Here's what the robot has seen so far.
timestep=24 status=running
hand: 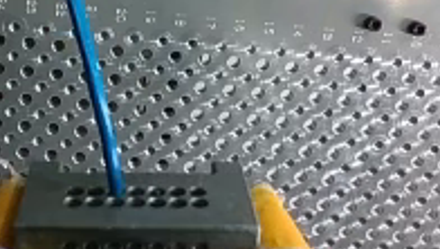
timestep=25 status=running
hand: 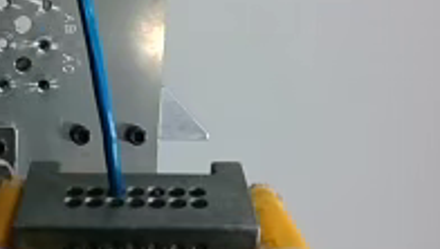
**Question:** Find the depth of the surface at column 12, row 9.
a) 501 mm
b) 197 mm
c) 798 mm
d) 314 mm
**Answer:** d

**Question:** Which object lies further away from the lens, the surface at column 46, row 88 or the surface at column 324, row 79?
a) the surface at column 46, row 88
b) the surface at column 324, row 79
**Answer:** b

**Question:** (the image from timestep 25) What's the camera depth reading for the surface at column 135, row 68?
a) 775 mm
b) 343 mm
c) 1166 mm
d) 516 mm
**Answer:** b

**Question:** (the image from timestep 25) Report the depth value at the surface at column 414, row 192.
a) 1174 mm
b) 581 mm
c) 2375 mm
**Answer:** a

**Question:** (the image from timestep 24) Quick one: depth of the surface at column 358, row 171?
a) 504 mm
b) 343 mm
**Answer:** a

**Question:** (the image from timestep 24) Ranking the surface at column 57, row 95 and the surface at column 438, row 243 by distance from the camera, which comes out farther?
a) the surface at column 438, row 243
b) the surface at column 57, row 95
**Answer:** a

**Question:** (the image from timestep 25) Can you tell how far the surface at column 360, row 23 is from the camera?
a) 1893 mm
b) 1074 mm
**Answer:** b

